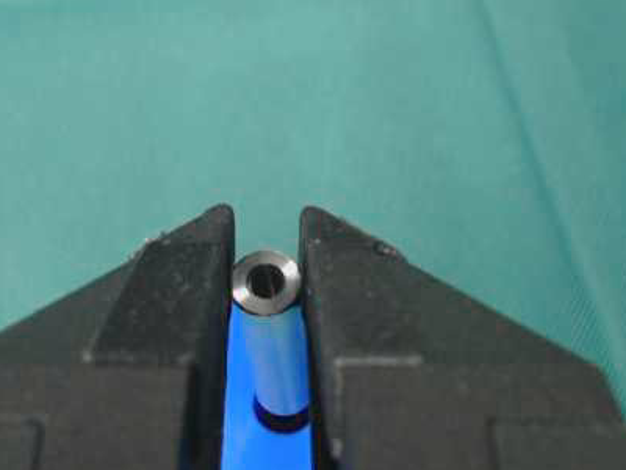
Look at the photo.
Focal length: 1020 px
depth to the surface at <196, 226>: 14.0 cm
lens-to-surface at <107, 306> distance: 10.8 cm
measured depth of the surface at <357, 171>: 29.3 cm
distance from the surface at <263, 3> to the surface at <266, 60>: 2.2 cm
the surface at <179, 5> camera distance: 32.2 cm
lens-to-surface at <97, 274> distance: 27.8 cm
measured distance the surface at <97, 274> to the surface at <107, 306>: 17.5 cm
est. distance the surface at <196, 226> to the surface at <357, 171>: 15.7 cm
